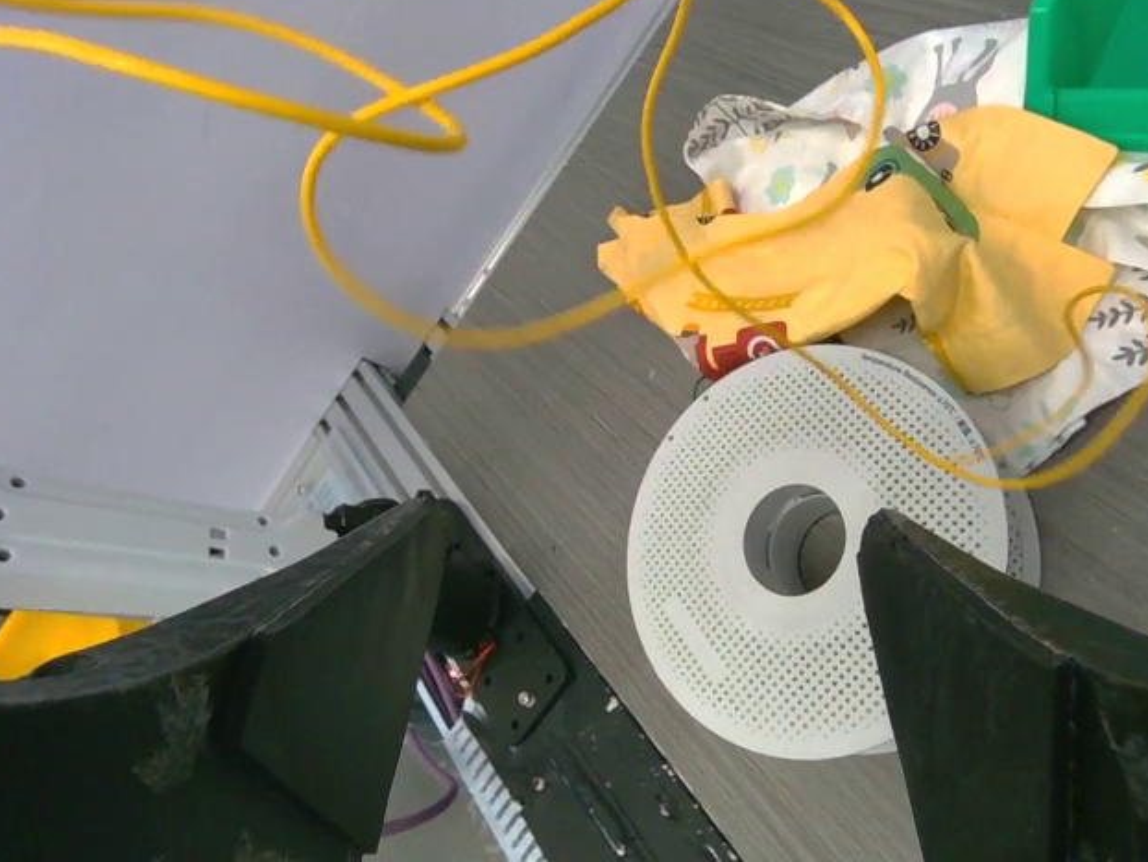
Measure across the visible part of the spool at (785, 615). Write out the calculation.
True span ≈ 16.3 cm
Edge pixels: (714, 732), (894, 439)
Apparent span = √((894 - 714)² + (732 - 439)²) = 344 px
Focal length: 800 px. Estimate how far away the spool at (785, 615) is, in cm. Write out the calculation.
Distance from the camera = focal length × true span / apparent span = 800 × 16.3 / 344 = 37.9 cm
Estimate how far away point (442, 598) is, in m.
0.522
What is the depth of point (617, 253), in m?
0.592
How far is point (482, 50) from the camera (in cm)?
67.7
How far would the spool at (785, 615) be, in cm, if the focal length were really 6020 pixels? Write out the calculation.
Distance from the camera = focal length × true span / apparent span = 6020 × 16.3 / 344 = 285.2 cm
